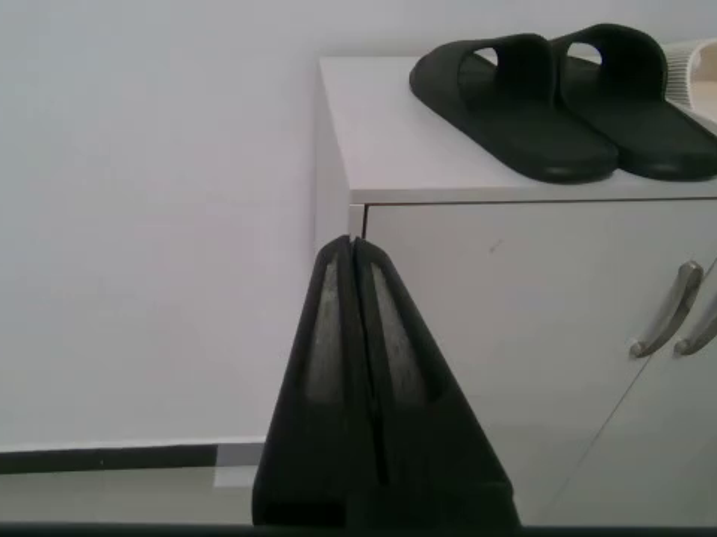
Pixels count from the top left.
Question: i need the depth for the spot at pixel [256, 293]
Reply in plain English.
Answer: It's roughly 65.4 centimetres from the lens.

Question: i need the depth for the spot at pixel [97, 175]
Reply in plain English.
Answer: It's roughly 52.4 centimetres from the lens.

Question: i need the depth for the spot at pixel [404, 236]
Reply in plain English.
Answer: It's roughly 28.9 centimetres from the lens.

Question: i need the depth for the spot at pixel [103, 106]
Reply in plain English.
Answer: It's roughly 48.4 centimetres from the lens.

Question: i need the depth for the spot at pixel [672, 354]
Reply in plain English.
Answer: It's roughly 41.9 centimetres from the lens.

